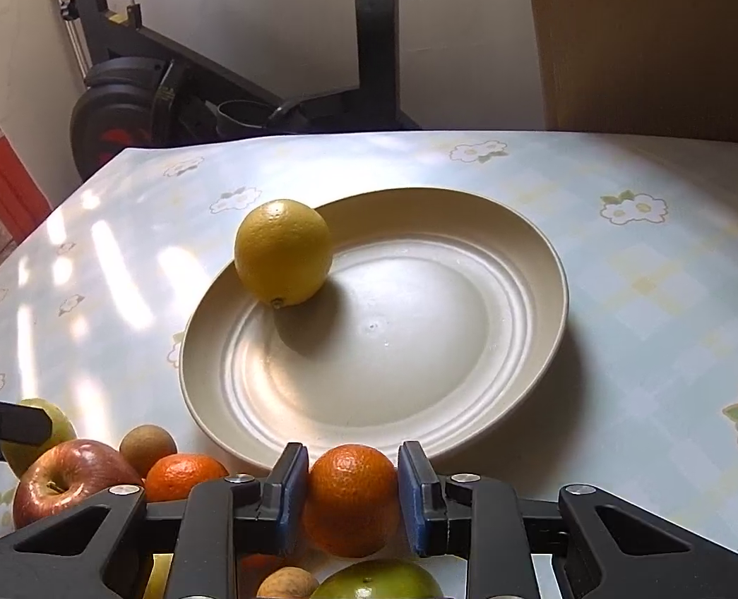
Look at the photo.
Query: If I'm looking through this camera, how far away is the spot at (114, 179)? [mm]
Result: 573 millimeters
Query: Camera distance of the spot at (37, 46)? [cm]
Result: 107.3 centimeters
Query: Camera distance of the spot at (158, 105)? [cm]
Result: 91.9 centimeters
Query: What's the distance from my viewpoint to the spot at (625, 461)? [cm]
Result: 19.3 centimeters
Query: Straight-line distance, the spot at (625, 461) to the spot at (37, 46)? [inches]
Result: 59.6 inches
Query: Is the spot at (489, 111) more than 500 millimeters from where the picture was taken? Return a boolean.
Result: True
